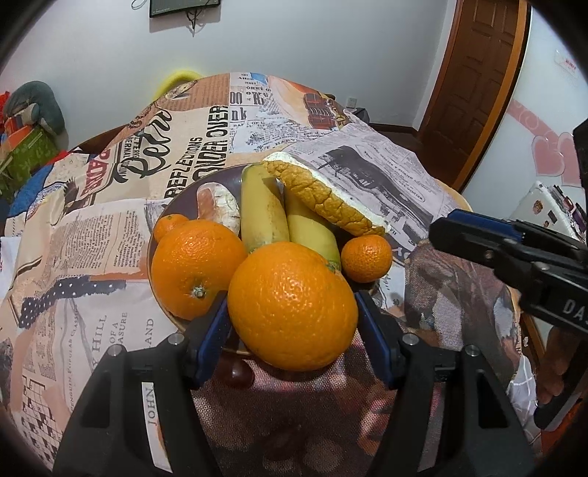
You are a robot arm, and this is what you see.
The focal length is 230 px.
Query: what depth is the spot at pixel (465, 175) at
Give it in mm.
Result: 1010 mm
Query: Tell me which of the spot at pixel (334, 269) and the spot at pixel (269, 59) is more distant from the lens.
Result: The spot at pixel (269, 59)
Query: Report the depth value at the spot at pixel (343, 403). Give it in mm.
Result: 110 mm
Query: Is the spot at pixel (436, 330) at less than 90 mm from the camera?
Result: No
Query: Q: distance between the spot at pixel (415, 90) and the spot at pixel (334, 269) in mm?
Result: 2343 mm
